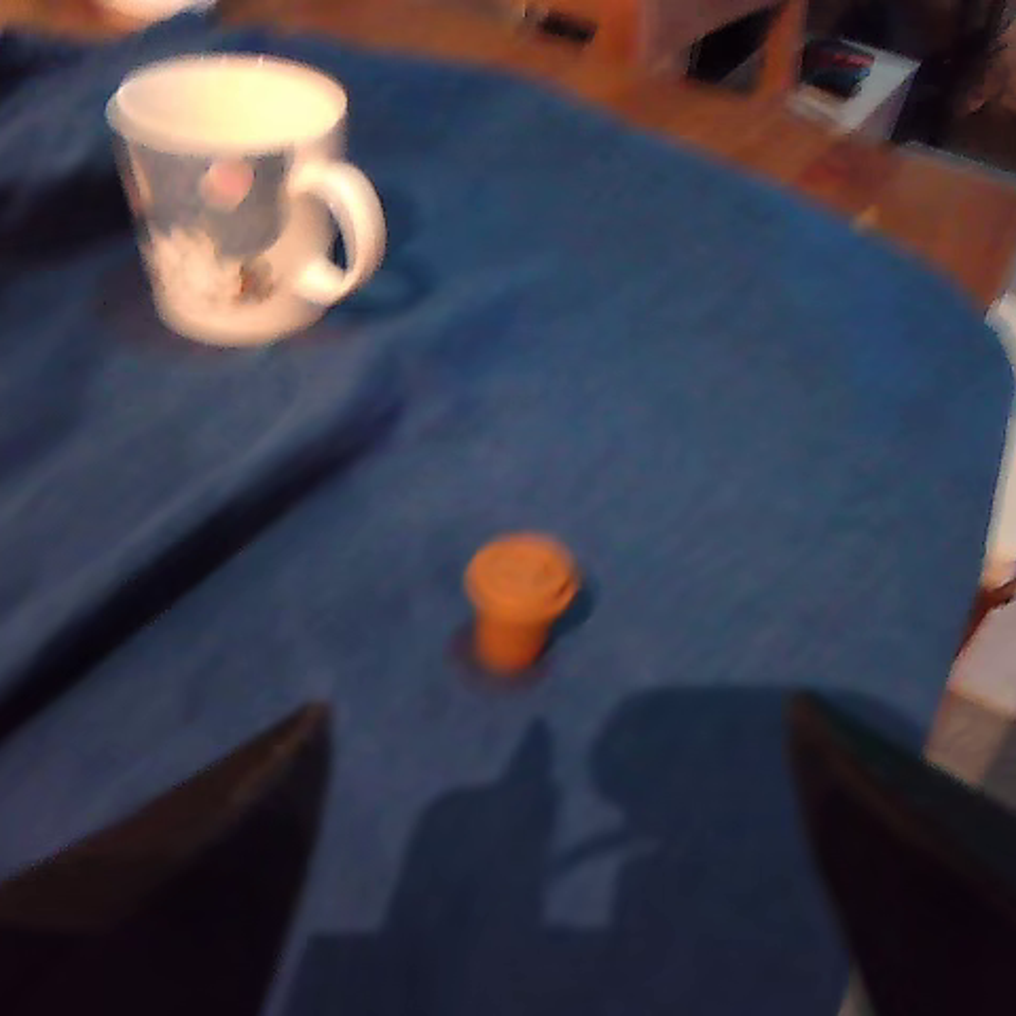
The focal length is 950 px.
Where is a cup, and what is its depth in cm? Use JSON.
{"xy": [244, 189], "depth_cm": 33.9}
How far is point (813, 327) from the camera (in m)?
0.409
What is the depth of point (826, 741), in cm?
11.1
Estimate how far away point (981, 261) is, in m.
0.527
